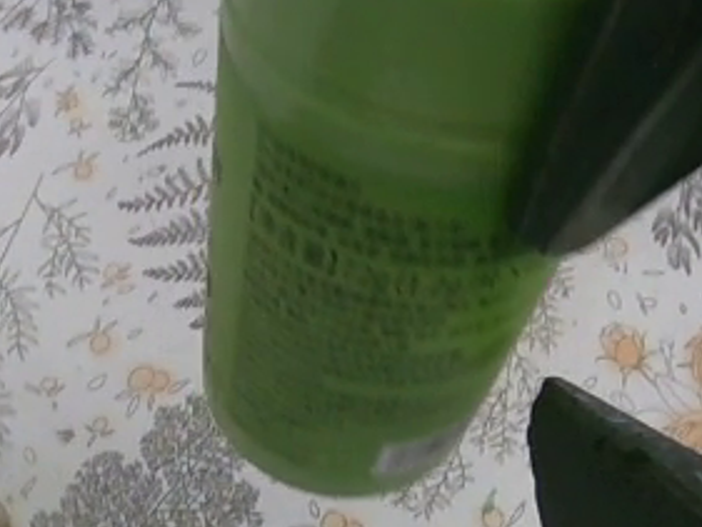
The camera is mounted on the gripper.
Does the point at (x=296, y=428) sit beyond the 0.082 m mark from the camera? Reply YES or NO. YES
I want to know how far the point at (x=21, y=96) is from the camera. 0.458 m
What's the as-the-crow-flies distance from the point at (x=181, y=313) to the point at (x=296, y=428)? 0.266 m
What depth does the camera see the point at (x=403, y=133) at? 0.094 m
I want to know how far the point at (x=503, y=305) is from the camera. 0.123 m
